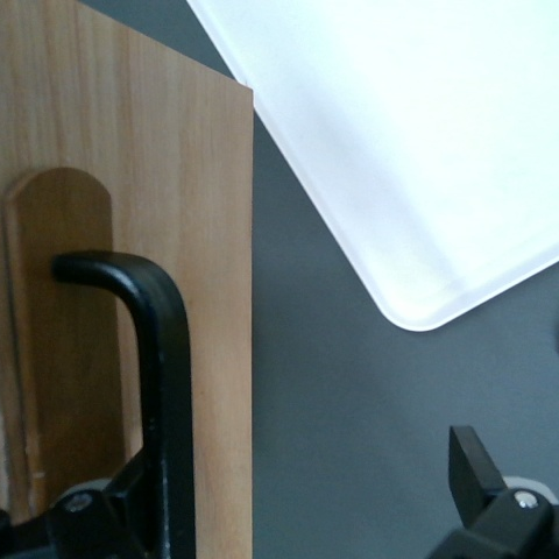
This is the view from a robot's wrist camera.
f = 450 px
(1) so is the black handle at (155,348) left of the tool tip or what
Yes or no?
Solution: yes
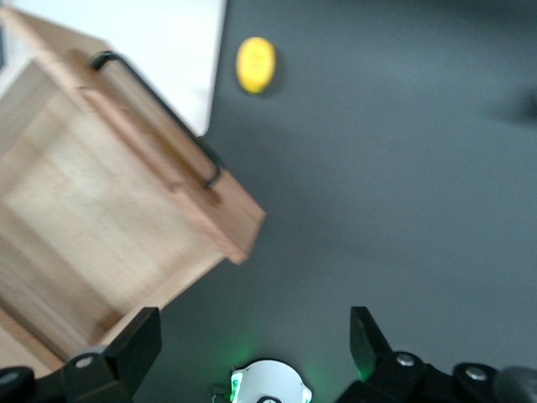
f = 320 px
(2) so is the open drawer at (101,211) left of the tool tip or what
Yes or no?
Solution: yes
